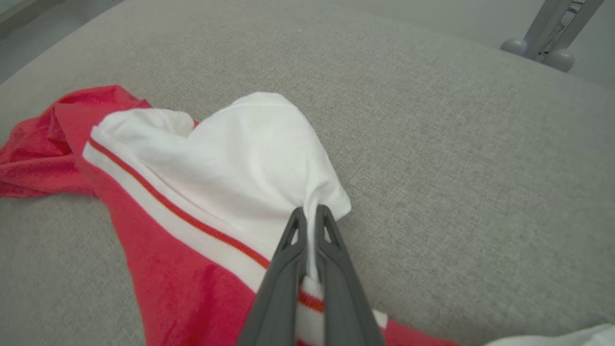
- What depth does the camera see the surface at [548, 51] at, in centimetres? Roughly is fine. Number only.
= 37
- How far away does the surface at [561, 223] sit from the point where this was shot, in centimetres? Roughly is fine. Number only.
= 12
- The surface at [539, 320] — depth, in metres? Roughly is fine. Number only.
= 0.10
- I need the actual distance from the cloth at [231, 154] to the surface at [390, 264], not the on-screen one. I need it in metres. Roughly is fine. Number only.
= 0.10
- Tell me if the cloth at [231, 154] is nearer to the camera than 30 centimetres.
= yes
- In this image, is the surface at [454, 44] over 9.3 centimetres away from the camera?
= yes
